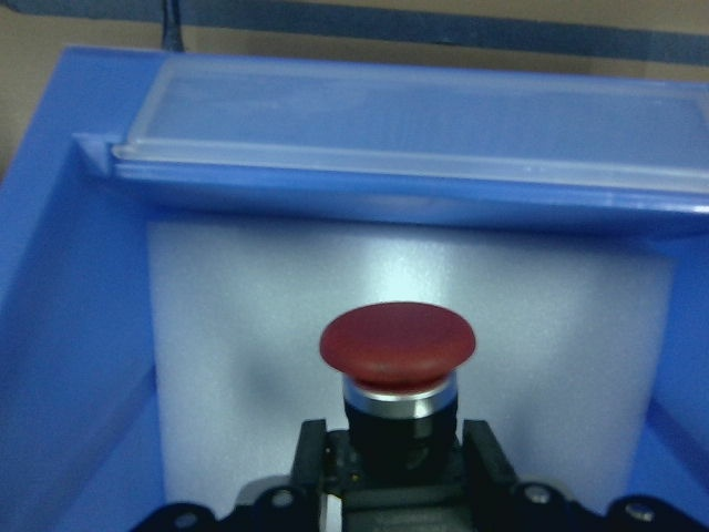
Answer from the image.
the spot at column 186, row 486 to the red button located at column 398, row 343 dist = 12.1 centimeters
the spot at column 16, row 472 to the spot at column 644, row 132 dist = 17.0 centimeters
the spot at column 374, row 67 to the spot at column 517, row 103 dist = 4.0 centimeters
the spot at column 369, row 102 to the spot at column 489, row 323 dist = 8.7 centimeters
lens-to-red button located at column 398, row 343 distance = 13.2 centimeters
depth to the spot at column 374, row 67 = 14.1 centimeters
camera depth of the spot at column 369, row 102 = 13.5 centimeters
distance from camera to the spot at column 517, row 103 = 13.6 centimeters
